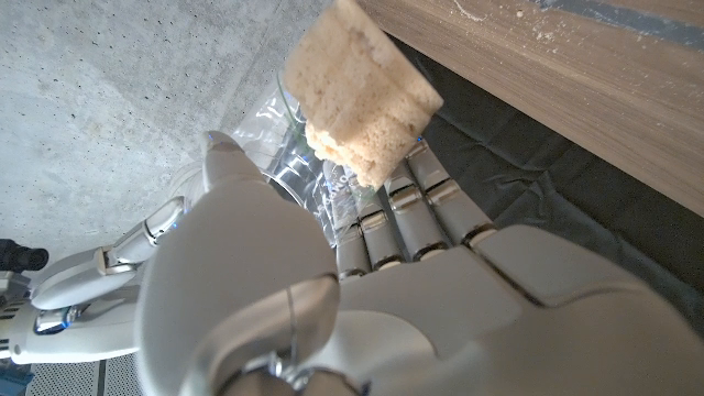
**Question:** Is point (x=151, y=191) at a shallower depth than point (x=226, y=30)? Reply YES or NO.
**Answer:** NO

**Question:** Next: depth of point (x=112, y=202) minus depth of point (x=440, y=66).
**Answer:** 34.4 cm

**Question:** Quick check: how far is point (x=116, y=46) from point (x=105, y=311)?
**Answer:** 80.8 cm

**Question:** Estimate the distance from the camera to point (x=105, y=311).
**Answer:** 19.1 cm

**Question:** Which has the lower depth value, point (x=116, y=46) or point (x=189, y=87)?
**Answer:** Point (x=116, y=46)

**Question:** What's the 3D distance point (x=189, y=87) to point (x=440, y=66)?
**Answer:** 78.4 cm

**Question:** Tell me how far it is between point (x=112, y=202) and point (x=226, y=30).
**Answer:** 73.8 cm

